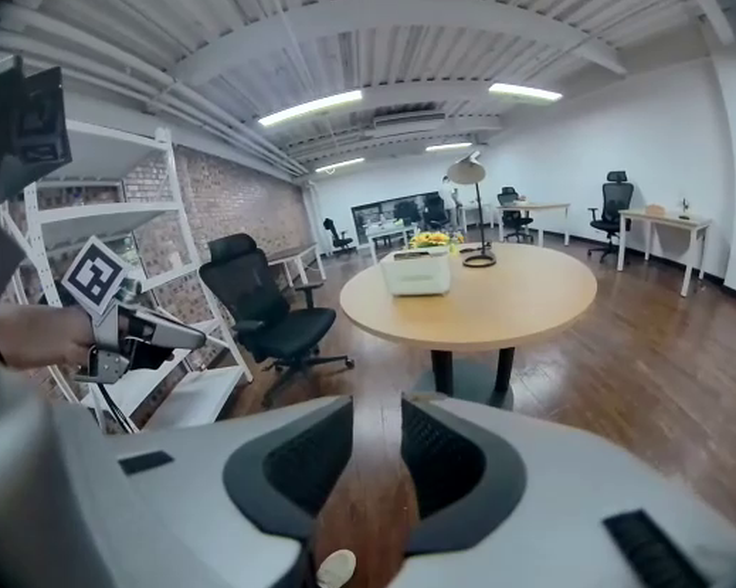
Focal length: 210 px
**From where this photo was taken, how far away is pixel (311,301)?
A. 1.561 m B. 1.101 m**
A. 1.561 m

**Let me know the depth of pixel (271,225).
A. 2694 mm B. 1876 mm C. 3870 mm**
C. 3870 mm

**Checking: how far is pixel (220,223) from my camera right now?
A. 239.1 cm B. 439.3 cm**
A. 239.1 cm

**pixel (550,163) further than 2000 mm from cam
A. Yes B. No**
A. Yes

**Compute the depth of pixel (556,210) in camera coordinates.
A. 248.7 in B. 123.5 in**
B. 123.5 in

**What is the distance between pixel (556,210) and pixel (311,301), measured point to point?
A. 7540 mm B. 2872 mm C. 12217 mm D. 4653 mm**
D. 4653 mm

